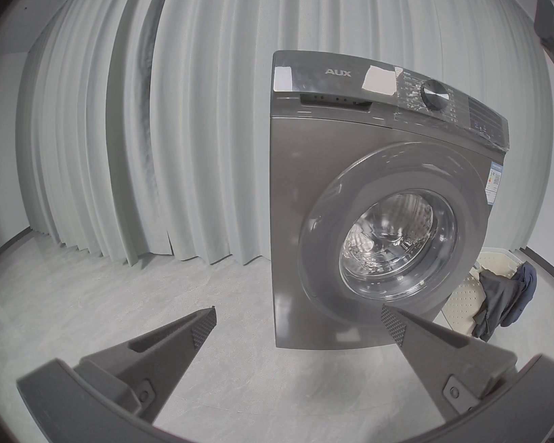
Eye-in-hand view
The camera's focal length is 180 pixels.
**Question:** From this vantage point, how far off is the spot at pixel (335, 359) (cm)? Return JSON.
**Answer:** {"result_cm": 51.5}

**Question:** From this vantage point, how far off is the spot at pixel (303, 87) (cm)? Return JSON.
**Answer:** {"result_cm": 23.5}

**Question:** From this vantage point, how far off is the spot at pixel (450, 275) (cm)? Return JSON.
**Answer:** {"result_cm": 31.9}

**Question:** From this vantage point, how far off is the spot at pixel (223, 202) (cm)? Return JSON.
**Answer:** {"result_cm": 93.5}

